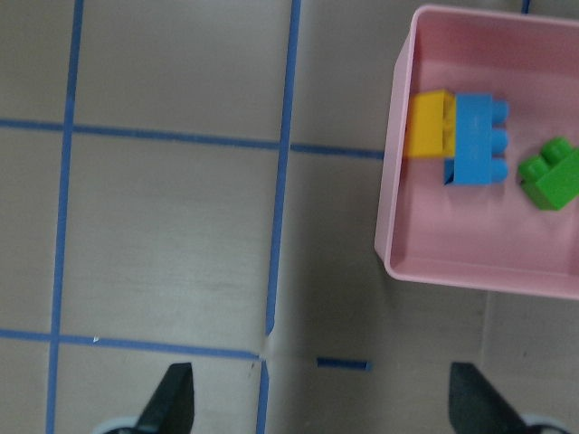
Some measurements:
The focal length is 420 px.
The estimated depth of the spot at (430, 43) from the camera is 423 millimetres.
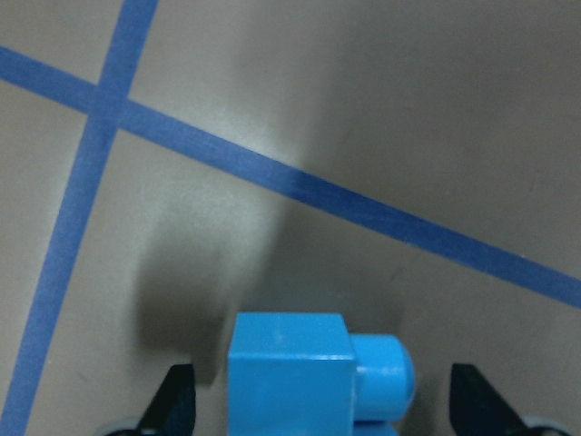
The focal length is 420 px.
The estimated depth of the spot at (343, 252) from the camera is 144 millimetres.
